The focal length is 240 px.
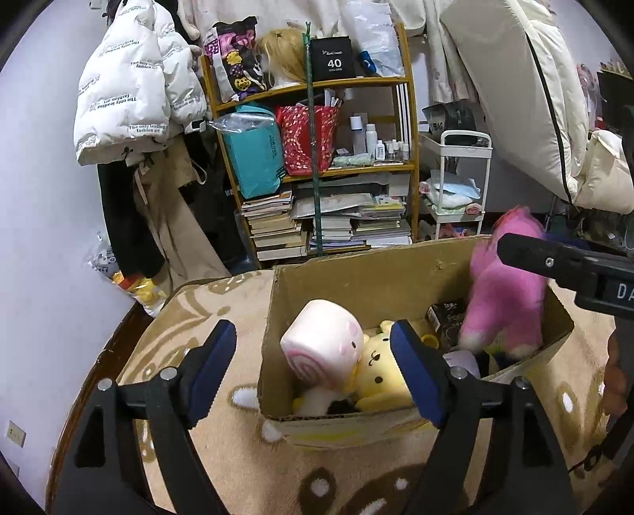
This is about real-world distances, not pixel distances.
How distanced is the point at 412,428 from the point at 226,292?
13.61 inches

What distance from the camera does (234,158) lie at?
0.748m

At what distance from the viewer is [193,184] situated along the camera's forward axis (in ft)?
2.838

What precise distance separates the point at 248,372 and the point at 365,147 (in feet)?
2.854

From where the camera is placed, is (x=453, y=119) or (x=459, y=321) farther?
(x=453, y=119)

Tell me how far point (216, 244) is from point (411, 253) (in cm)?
93.2

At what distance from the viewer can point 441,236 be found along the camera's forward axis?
948mm

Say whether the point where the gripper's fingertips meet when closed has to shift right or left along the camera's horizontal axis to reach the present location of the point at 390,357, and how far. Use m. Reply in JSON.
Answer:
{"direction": "right", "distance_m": 0.068}

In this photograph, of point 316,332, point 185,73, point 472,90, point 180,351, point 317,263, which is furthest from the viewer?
point 472,90

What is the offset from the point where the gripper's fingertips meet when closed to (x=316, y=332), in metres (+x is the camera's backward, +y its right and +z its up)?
(-0.047, 0.002, -0.021)

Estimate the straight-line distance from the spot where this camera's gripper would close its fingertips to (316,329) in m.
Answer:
0.053

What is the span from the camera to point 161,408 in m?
0.052

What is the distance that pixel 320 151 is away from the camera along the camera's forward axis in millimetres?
775

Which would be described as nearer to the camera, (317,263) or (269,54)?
(317,263)

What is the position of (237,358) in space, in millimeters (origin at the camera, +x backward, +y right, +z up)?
(-270, -93, -121)

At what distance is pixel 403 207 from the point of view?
89.9 centimetres

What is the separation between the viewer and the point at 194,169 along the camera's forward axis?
827 millimetres

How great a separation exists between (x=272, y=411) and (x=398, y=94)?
1070mm

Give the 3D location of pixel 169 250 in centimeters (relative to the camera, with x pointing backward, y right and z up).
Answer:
(-84.6, -56.9, 3.3)

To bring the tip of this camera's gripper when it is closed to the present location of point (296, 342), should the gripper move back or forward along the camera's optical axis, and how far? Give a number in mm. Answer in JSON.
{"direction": "forward", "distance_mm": 43}

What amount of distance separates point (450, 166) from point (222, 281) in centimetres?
93.9

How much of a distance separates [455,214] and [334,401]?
0.749 metres

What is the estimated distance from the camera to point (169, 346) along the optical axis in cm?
30.9

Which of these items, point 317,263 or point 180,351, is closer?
point 317,263

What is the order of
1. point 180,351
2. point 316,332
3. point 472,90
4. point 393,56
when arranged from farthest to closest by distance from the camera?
point 472,90
point 393,56
point 180,351
point 316,332

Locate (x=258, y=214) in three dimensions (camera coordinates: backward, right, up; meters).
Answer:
(-0.892, -0.206, 0.165)

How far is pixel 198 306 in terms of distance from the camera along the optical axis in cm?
38.0
